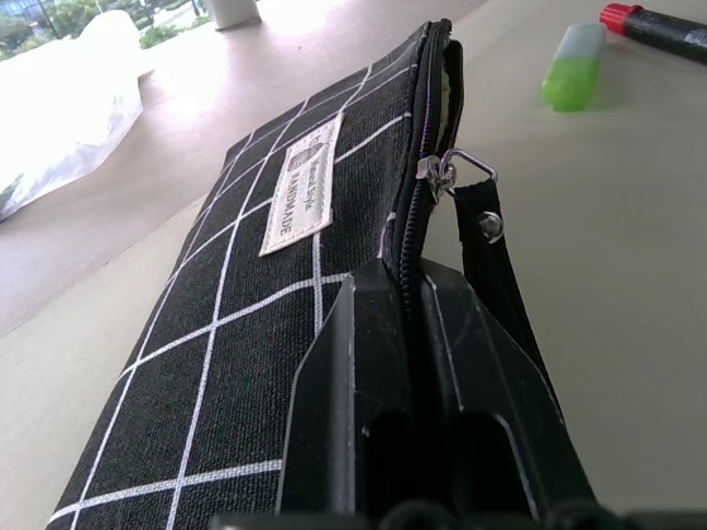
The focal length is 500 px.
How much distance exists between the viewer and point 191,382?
0.122 metres

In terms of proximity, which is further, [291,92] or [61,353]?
[291,92]

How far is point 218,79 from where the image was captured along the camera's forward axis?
0.452 m

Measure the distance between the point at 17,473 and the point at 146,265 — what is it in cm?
10.0

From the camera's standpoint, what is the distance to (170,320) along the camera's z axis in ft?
0.484

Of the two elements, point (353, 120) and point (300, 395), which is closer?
point (300, 395)

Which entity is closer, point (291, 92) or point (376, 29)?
point (291, 92)

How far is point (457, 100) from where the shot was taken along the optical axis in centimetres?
14.4

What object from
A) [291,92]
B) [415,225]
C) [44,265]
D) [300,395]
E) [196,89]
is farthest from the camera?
[196,89]

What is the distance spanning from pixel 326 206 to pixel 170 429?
0.068 meters

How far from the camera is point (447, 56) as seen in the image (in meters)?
0.151

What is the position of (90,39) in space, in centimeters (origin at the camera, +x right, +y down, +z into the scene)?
(-25.3, -21.7, 46.8)

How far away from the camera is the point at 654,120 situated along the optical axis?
23.6cm

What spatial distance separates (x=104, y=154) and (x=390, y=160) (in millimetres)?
266

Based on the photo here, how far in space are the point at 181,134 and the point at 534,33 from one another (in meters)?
0.272

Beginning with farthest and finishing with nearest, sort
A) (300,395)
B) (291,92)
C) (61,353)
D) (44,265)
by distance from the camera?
(291,92)
(44,265)
(61,353)
(300,395)

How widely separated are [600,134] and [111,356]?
9.24 inches

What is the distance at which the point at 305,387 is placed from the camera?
0.066 m

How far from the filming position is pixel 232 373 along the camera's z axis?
0.381 ft

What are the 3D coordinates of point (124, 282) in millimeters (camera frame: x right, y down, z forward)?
(-101, 8, 219)

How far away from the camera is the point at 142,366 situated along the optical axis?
0.141 m

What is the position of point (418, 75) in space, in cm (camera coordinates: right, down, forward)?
(1.9, -5.7, 14.7)

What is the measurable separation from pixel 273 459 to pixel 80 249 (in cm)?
20.5
